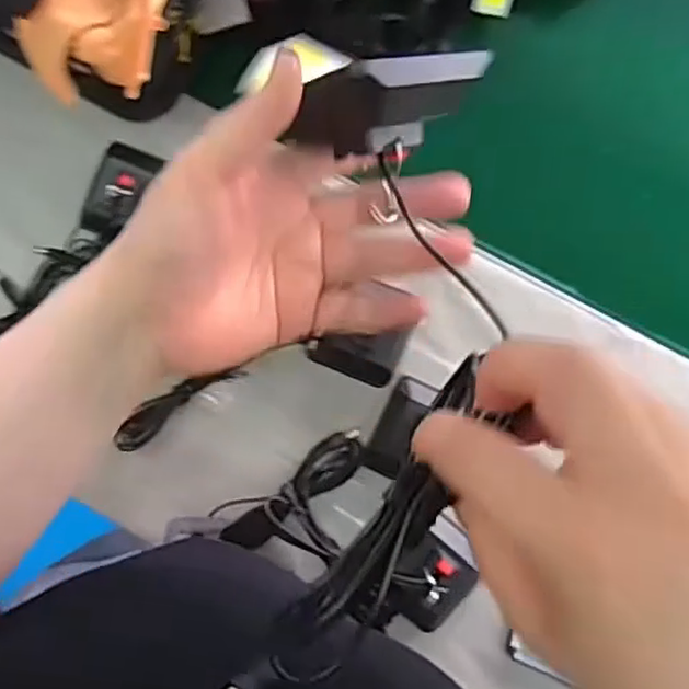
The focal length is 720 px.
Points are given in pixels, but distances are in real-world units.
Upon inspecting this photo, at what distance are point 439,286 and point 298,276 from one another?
32.1cm

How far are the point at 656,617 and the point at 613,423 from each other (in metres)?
0.049

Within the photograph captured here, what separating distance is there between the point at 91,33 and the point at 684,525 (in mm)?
419

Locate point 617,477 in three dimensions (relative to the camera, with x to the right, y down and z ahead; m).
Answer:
(0.067, 0.033, 0.207)

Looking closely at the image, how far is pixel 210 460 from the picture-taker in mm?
579

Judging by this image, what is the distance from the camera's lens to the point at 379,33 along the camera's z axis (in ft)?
2.037

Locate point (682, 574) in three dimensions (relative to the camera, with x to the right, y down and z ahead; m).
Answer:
(0.081, 0.056, 0.204)

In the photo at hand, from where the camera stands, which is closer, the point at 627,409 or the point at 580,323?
the point at 627,409

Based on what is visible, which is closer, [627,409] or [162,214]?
[627,409]

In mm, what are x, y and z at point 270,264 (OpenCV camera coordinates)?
(-32, -33, 292)

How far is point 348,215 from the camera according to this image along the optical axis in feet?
0.997

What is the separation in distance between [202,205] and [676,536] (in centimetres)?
16.8

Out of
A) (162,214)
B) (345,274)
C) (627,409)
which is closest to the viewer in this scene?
(627,409)

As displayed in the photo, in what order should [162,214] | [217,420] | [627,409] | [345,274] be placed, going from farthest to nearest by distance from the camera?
1. [217,420]
2. [345,274]
3. [162,214]
4. [627,409]

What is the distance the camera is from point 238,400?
0.580m

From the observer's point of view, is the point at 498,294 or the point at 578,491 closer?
the point at 578,491

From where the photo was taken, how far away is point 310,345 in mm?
587

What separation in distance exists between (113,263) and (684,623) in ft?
0.667

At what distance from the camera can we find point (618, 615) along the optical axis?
206 mm

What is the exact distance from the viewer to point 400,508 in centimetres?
25.7

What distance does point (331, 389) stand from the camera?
1.937 feet

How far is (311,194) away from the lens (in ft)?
0.989

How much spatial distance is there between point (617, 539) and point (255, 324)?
14.5cm
